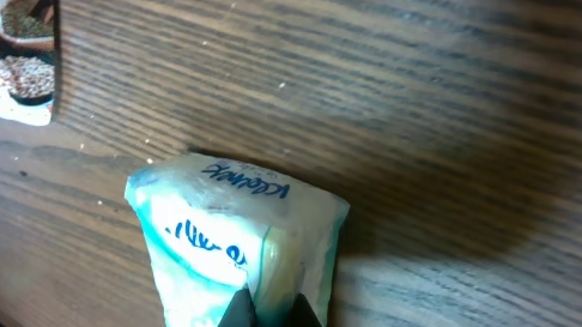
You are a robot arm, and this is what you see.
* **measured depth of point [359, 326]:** 11 centimetres.
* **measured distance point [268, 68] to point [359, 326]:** 8 centimetres.
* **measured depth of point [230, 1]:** 9 centimetres.
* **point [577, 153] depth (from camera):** 7 centimetres.
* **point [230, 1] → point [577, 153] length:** 8 centimetres.
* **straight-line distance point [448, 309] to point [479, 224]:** 3 centimetres.
